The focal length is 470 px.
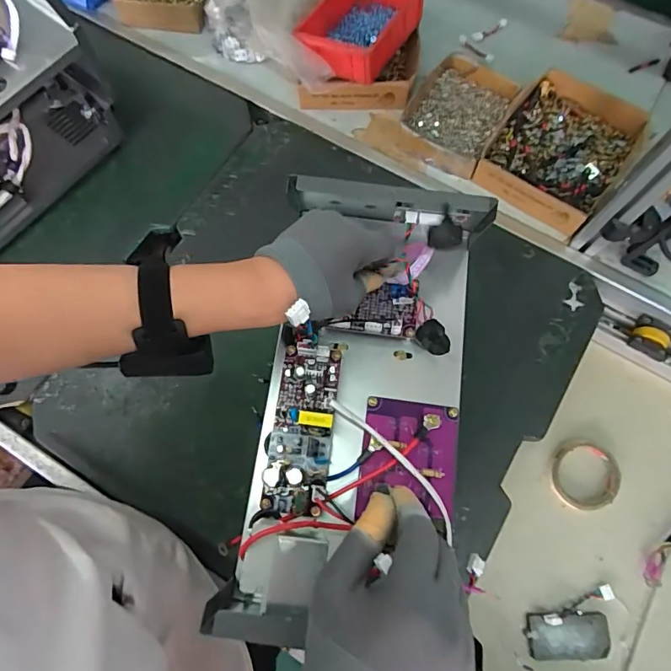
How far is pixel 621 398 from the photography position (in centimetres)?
70.0

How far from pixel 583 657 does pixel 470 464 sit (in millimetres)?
286

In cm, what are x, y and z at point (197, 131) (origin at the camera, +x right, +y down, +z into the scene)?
(-22.8, -33.6, 77.3)

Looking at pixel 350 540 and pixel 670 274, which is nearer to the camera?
pixel 350 540

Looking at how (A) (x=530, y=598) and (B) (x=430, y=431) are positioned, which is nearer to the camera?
(B) (x=430, y=431)

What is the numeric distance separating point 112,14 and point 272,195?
489 millimetres

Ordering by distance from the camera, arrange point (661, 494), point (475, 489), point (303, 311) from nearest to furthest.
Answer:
point (303, 311) < point (475, 489) < point (661, 494)

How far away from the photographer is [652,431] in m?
0.690

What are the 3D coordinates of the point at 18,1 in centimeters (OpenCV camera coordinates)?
(-38.4, -40.5, 56.7)

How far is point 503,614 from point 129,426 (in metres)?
0.553

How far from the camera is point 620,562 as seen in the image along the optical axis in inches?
25.36

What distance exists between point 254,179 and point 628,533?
2.462 ft

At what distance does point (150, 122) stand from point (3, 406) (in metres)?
0.486

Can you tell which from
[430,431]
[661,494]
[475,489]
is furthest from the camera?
[661,494]

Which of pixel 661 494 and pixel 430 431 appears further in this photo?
pixel 661 494

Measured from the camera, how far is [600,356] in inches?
27.64

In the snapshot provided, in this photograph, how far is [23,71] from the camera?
0.578 m

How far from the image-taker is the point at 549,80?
0.756 m

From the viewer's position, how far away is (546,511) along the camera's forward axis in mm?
664

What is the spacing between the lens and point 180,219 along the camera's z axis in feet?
2.334

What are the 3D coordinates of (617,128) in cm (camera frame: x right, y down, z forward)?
(44.9, -32.9, 74.5)

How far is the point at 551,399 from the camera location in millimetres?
624

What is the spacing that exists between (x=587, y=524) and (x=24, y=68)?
951 millimetres
